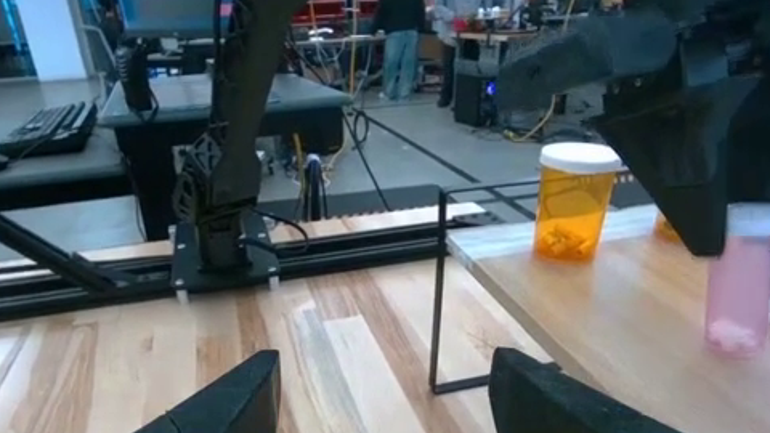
If the gripper moves to the left, does it get farther from the pink bottle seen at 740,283?
A: No B: Yes
Answer:
B: Yes
which way should the white cap seen at 757,218 move sideways to be horizontally centered in the image? choose one please.
A: right B: left
Answer:
B: left
